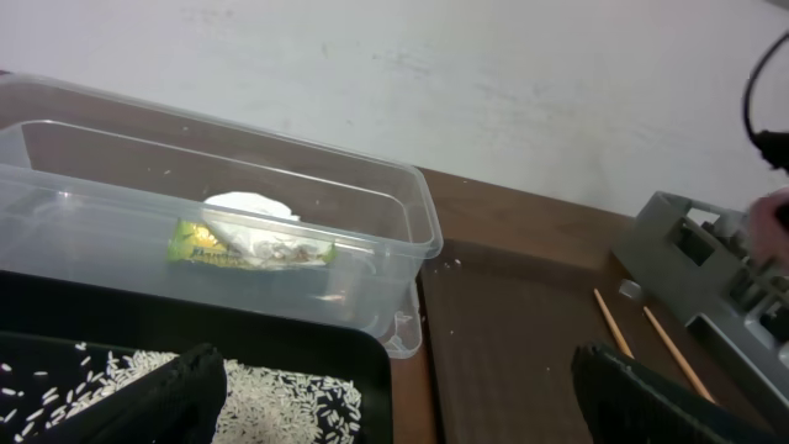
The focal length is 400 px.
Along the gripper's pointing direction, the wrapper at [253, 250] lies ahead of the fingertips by 14 centimeters.
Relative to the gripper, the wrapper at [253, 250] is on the left.
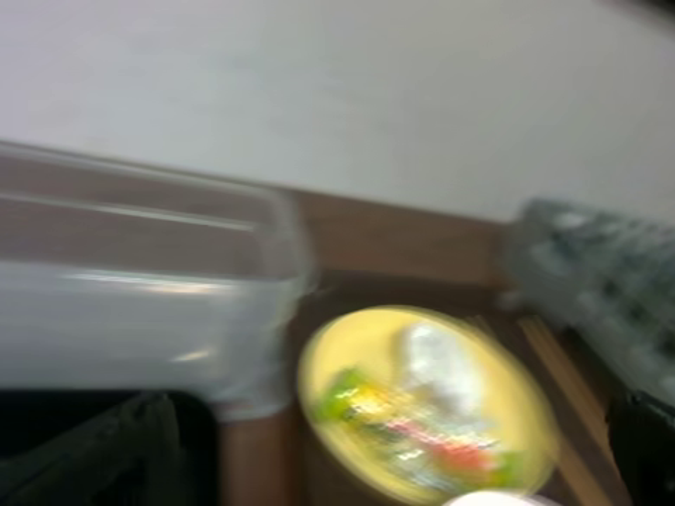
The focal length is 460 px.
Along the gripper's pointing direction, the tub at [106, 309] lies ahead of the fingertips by 12 centimeters.
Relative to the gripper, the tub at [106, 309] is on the left.
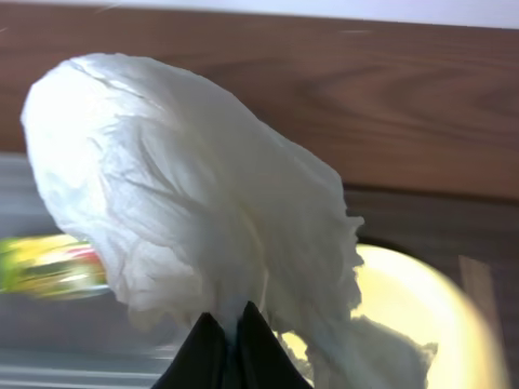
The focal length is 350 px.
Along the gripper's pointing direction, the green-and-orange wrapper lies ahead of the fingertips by 16 centimeters.
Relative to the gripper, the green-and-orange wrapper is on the left.
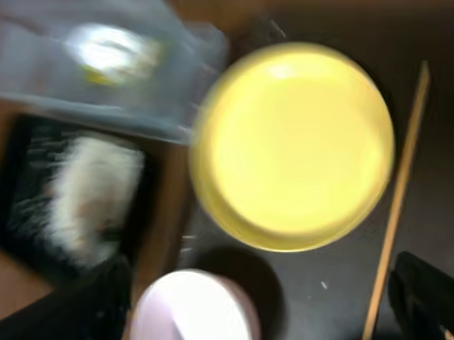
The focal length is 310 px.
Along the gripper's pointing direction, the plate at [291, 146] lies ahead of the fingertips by 20 centimeters.
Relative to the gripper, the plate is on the right.
